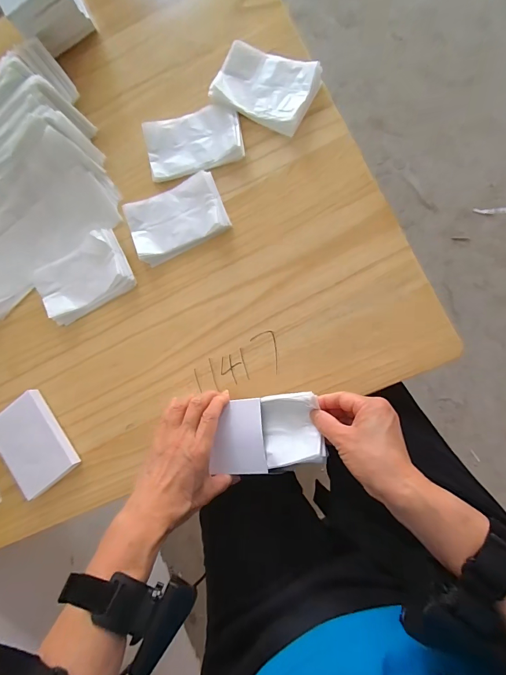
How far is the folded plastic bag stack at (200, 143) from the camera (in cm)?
47.5
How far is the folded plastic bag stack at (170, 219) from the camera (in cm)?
46.9
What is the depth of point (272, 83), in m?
0.446
